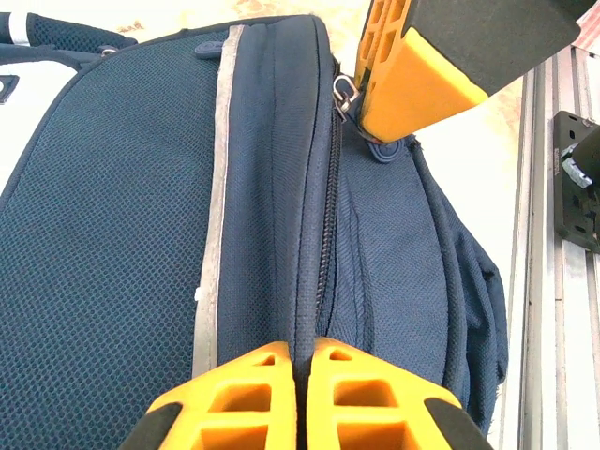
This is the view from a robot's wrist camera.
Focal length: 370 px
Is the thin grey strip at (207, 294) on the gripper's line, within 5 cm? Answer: Yes
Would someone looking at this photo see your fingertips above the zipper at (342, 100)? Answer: No
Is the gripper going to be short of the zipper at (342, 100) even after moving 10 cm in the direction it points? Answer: No
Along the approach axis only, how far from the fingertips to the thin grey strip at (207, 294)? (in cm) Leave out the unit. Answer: 2.3
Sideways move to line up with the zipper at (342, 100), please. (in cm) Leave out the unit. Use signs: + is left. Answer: -1.6
